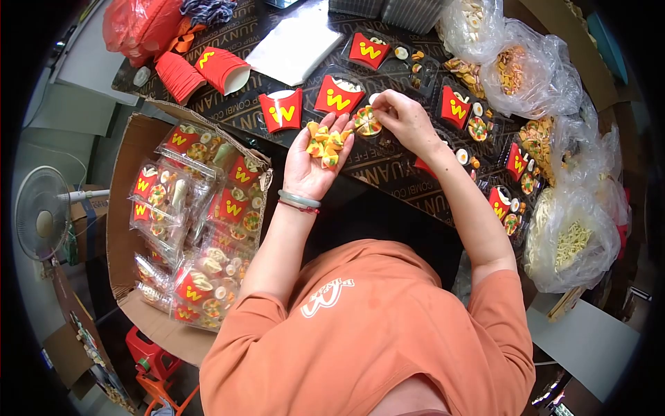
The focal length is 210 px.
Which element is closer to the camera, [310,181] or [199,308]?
[310,181]

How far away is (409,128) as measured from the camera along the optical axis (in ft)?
0.94

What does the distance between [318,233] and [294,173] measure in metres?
0.29

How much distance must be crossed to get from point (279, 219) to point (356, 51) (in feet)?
1.15

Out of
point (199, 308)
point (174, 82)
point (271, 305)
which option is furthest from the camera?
point (199, 308)

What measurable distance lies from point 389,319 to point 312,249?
1.291 feet

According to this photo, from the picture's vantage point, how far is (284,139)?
0.37m

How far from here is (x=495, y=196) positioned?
0.38 meters

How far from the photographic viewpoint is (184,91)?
0.31 metres

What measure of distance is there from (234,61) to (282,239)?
368 mm

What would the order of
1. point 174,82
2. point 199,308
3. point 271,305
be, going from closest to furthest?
point 271,305 < point 174,82 < point 199,308

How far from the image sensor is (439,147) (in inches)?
11.00

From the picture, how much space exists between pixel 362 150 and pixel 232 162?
36.7cm

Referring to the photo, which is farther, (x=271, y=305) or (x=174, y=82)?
(x=174, y=82)

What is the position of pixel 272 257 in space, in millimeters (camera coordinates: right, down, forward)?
(-98, 68, 306)

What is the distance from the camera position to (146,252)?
547 mm

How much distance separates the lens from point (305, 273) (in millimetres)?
398

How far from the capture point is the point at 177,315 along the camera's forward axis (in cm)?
44.2

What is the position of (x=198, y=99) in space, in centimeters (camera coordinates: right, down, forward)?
(-30.7, -24.8, 34.5)

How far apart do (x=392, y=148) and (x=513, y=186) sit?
1.167 ft

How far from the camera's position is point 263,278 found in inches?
12.00

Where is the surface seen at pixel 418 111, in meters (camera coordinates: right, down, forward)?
(0.120, -0.150, 0.276)
